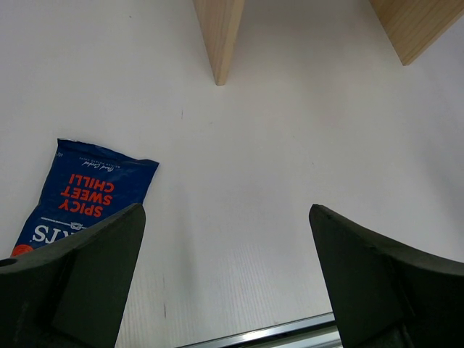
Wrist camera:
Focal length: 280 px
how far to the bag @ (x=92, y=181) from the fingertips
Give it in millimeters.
274

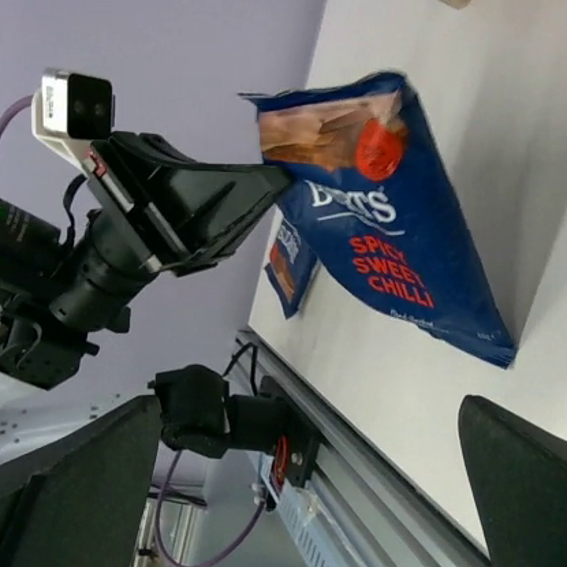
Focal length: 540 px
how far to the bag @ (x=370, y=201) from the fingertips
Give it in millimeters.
163

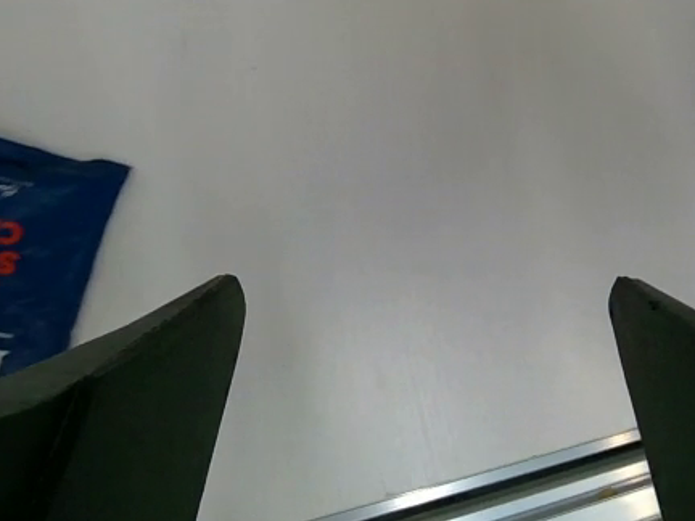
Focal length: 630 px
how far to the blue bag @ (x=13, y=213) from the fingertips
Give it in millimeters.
319

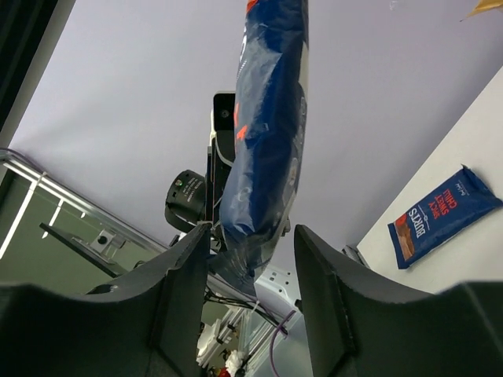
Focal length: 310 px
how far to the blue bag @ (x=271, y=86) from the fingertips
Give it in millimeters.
69

